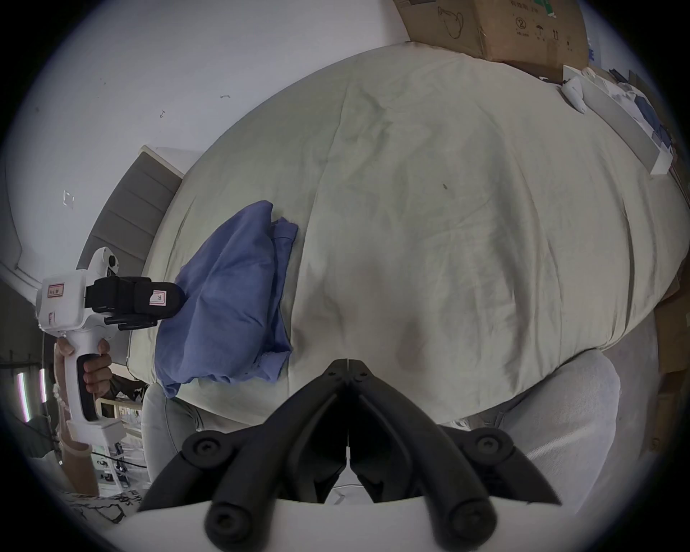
From the camera's viewpoint, the closer of the spot at (225, 219) and the spot at (471, 368) is the spot at (471, 368).
From the camera's viewpoint, the closer of the spot at (424, 334) and the spot at (374, 162) is the spot at (424, 334).
From the camera's viewpoint, the closer of the spot at (219, 115) and the spot at (450, 187) is the spot at (450, 187).
